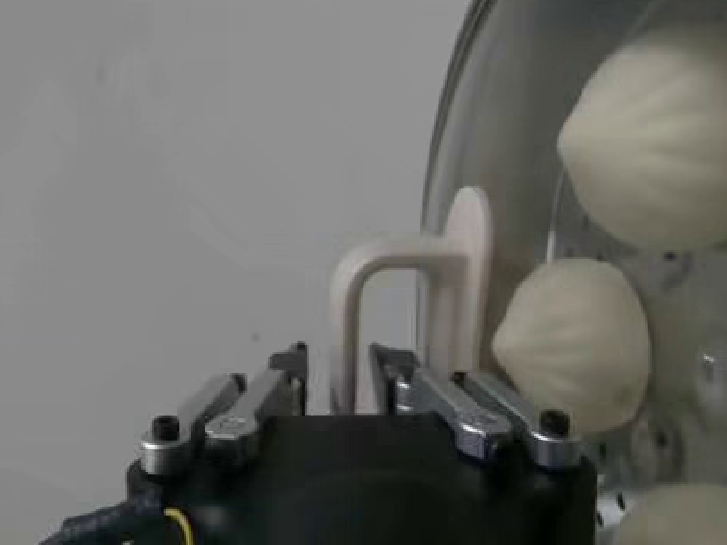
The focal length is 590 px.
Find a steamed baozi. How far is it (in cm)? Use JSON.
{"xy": [672, 134], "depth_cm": 17.8}
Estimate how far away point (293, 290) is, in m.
0.513
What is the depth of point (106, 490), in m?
0.514
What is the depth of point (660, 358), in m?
0.234
